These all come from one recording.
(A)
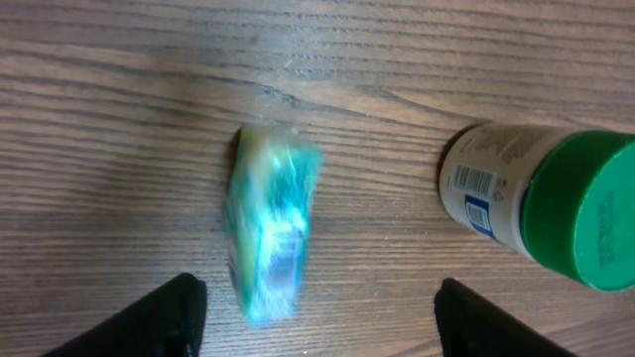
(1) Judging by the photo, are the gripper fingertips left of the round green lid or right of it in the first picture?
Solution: Left.
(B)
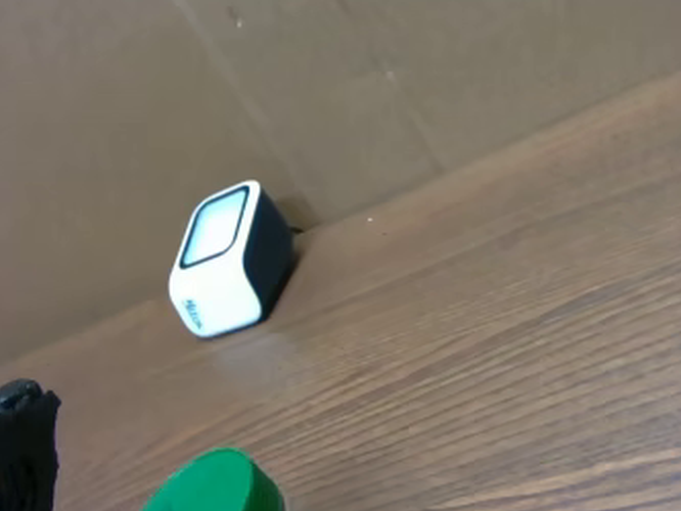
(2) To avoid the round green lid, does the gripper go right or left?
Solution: Right.
